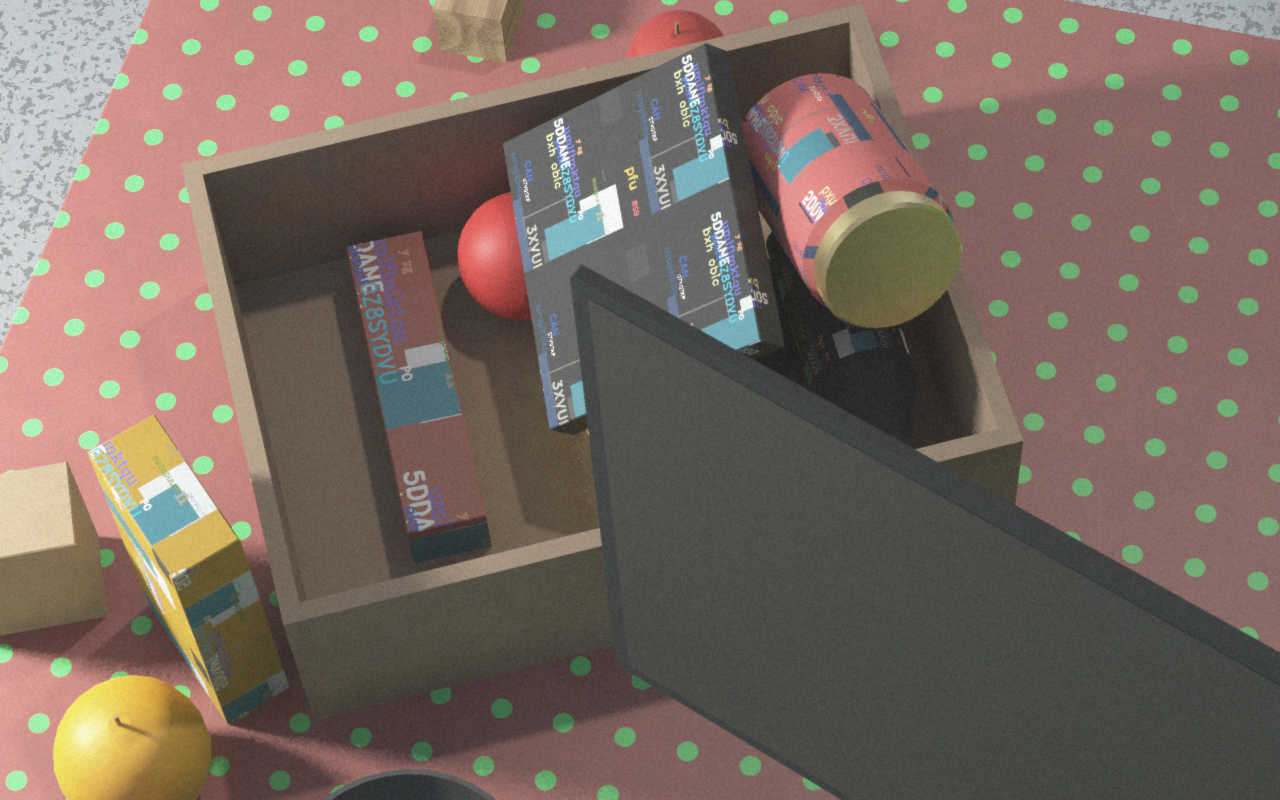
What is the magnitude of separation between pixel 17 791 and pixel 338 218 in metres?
0.380

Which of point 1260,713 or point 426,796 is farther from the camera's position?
point 426,796

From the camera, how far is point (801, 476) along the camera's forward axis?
1.296m

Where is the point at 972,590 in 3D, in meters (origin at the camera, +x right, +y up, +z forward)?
(0.136, -0.078, 1.282)

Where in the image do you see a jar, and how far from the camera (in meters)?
(849, 202), 1.641 meters

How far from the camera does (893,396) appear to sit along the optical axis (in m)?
1.735

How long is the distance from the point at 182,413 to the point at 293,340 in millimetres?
78

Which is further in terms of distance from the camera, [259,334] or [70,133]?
[70,133]

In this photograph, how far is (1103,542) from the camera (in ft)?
5.769

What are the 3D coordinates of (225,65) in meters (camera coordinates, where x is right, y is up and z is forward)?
(-0.258, 0.208, 1.952)

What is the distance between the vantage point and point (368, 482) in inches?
70.67

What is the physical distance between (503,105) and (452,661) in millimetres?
320

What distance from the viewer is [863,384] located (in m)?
1.732

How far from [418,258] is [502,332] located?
0.066m

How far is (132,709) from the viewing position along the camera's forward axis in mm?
1649

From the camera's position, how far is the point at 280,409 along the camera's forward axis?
1.822 metres

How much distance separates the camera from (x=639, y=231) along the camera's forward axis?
1.712 m
